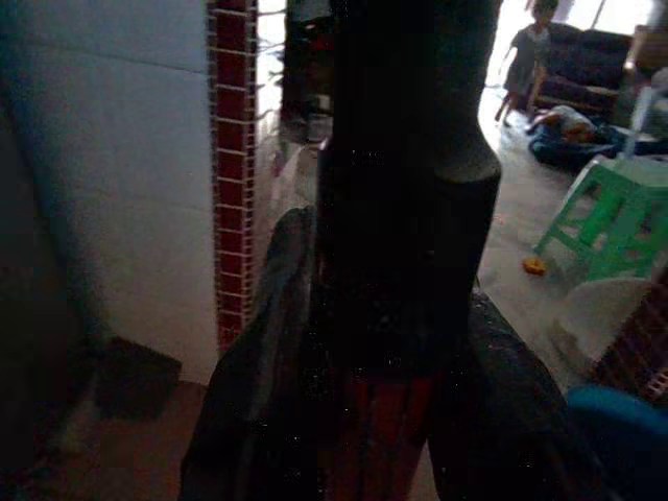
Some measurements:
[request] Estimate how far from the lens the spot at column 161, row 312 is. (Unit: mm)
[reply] 890 mm.
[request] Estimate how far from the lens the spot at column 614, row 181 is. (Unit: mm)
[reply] 1462 mm.
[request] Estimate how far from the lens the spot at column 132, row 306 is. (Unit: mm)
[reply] 894 mm.
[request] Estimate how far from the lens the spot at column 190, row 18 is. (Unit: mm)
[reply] 585 mm.
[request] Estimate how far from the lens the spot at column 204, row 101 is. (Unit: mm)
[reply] 642 mm.
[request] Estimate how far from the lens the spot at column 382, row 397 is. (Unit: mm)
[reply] 66 mm.
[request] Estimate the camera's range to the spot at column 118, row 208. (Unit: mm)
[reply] 773 mm.
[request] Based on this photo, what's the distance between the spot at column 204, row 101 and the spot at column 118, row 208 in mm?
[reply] 280 mm.
